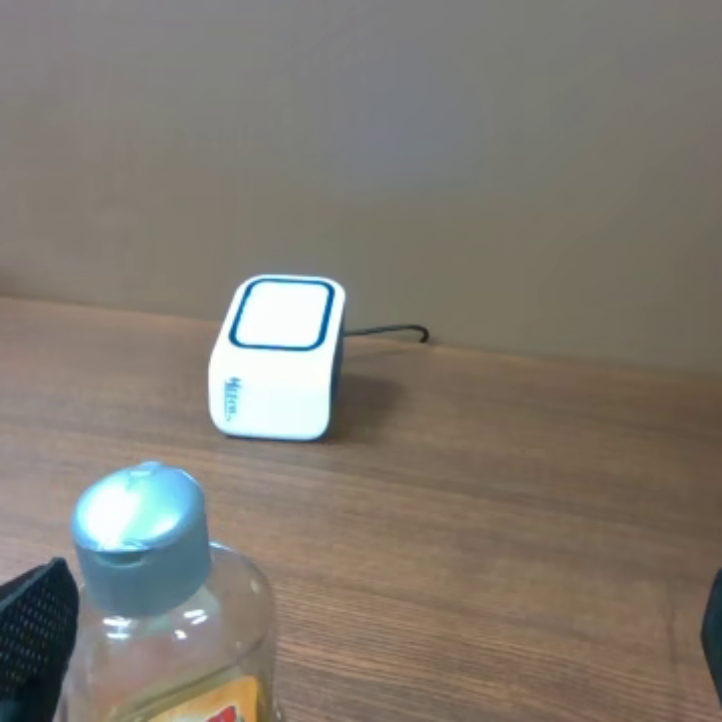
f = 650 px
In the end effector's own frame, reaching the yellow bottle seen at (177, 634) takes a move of 5.4 centimeters to the left, 6.0 centimeters down and 4.7 centimeters forward.
